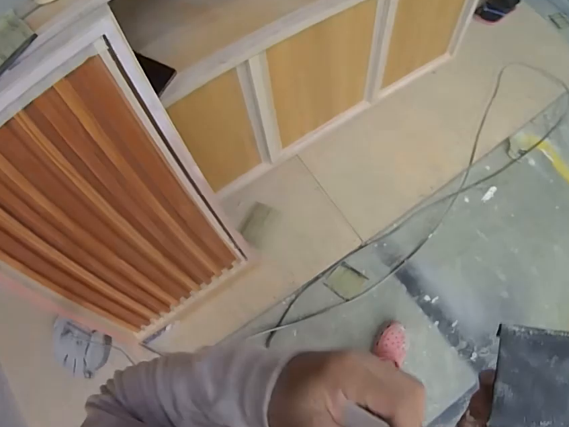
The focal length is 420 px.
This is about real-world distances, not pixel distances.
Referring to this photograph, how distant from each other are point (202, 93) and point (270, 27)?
217 millimetres

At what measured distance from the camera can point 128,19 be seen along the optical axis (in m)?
0.893

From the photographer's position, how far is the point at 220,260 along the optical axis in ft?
3.875

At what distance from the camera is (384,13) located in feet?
3.218

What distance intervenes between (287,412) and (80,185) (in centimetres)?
62.5

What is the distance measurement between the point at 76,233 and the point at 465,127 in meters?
1.376

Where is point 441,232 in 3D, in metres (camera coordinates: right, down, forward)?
(0.576, 0.072, 1.446)

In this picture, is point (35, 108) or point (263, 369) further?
point (35, 108)

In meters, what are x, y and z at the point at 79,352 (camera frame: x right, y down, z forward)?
(-0.717, 0.477, 1.244)

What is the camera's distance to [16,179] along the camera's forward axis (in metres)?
0.605

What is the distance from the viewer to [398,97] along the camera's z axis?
143.8 centimetres

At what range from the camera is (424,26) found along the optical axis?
3.802 feet

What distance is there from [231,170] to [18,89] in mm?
854

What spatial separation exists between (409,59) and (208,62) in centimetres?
78.4

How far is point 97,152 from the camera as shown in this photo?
0.671 metres

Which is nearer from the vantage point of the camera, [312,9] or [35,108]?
[35,108]

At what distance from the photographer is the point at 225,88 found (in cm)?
92.1

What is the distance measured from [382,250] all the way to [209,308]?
63.7 cm

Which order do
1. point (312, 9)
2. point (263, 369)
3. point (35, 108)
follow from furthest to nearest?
point (312, 9) > point (35, 108) > point (263, 369)

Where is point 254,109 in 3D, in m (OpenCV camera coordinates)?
(-0.081, -0.264, 1.036)

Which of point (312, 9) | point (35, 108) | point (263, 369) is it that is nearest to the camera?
point (263, 369)

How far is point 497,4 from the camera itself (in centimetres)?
159.7
